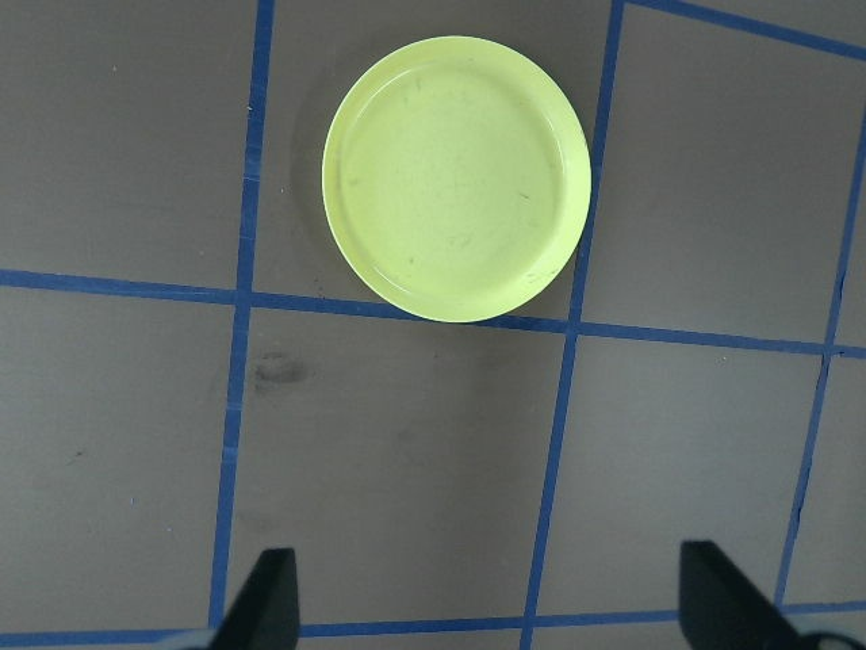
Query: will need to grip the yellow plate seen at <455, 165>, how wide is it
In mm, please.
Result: Approximately 185 mm.
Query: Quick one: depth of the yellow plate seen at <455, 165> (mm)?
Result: Approximately 426 mm.
